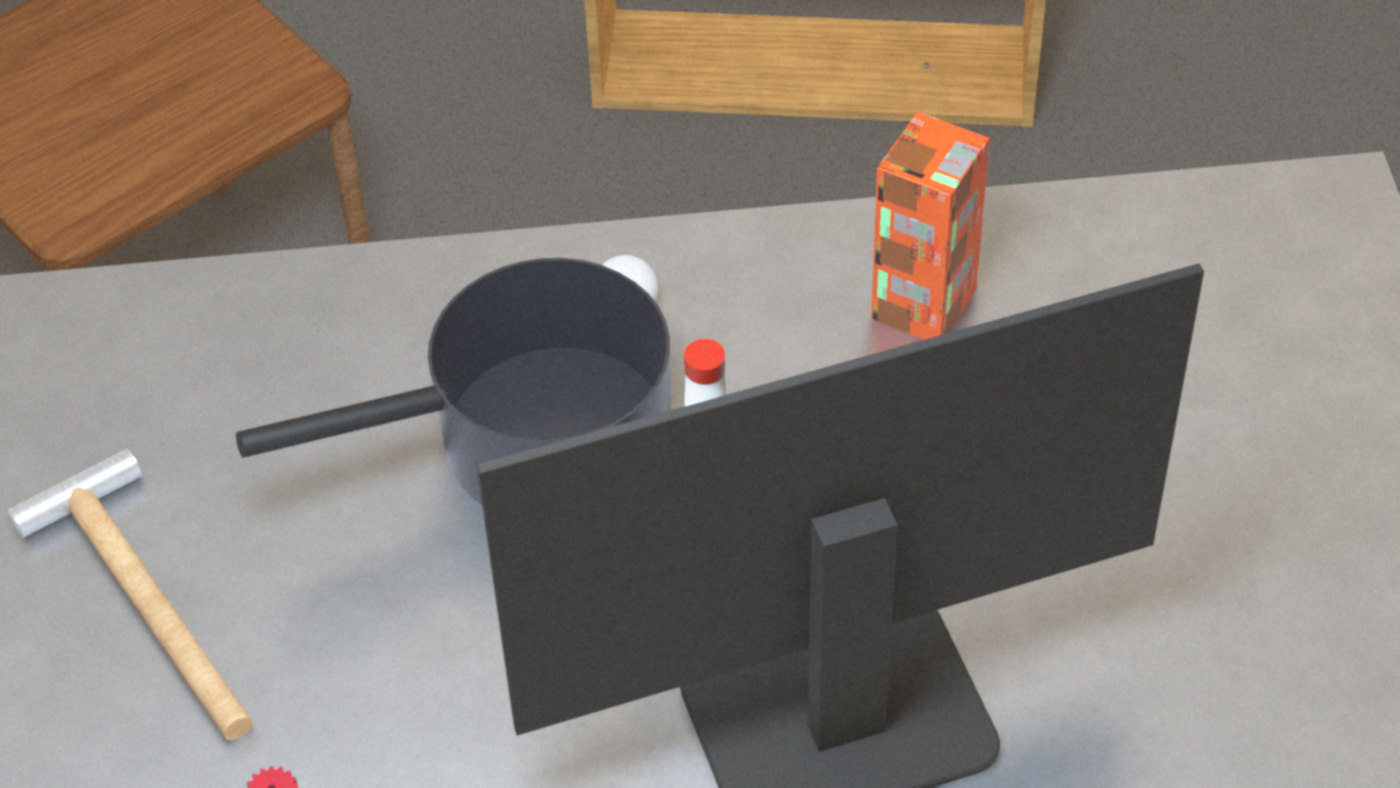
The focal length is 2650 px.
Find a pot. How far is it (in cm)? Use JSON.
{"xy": [519, 367], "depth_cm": 231.7}
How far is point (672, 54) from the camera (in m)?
3.899
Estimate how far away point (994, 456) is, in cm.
188.2
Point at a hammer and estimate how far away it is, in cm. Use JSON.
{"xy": [134, 578], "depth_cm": 215.6}
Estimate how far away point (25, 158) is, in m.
3.167
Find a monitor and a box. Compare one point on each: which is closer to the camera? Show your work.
Monitor: at (837, 537), depth ≈ 185.1 cm
Box: at (928, 226), depth ≈ 222.1 cm
Compare the depths: 185.1 < 222.1
Closer to the camera: monitor
